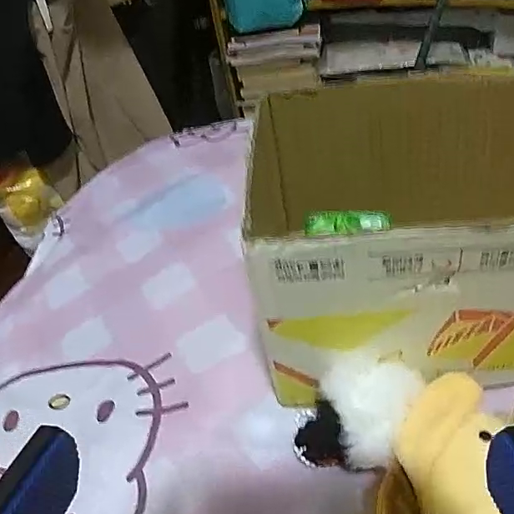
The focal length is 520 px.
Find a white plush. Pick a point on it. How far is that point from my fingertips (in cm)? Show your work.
Where the fingertips would meet: pixel (282, 420), depth ≈ 13.1 cm
White plush: pixel (371, 391), depth ≈ 21.3 cm
Ahead = object depth - fingertip depth = 21.3 - 13.1 = 8.2 cm
Right of the fingertips ≈ 3.7 cm
Down from the fingertips ≈ 1.0 cm
Distance = sqrt(ahead^2 + right^2 + down^2) = sqrt(8.2^2 + 3.7^2 + 1.0^2) = 9.1 cm
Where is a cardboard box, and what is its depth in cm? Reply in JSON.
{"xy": [473, 282], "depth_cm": 19.7}
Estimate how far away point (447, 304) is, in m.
0.206
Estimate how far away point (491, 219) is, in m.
0.344
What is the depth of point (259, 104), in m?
0.271
